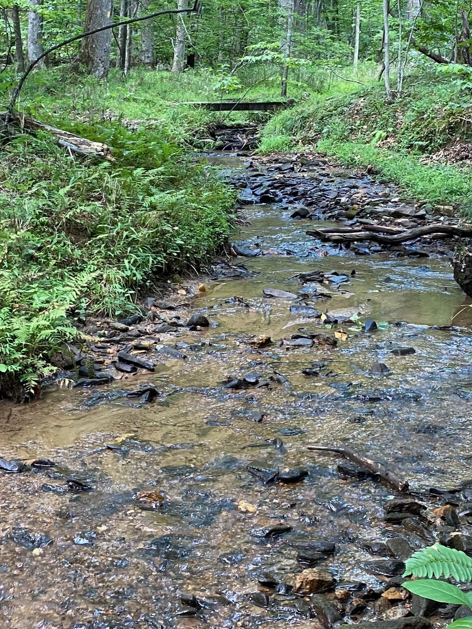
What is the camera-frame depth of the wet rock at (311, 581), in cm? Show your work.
Opposite edges: (293, 586), (335, 580)
True size parallel to the image plane ≈ 20.7 cm
Apparent size = √((335 - 293)² + (586 - 580)²) = 42 px
Focal length ≈ 720 px
Depth = focal length · true size / apparent size = 720 · 20.7 / 42 = 354.9 cm
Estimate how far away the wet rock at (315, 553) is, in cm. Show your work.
Opposite edges: (296, 554), (335, 551)
True size parallel to the image plane ≈ 20.0 cm
Apparent size = √((335 - 296)² + (554 - 551)²) = 39 px
Depth = focal length · true size / apparent size = 720 · 20.0 / 39 = 369.2 cm
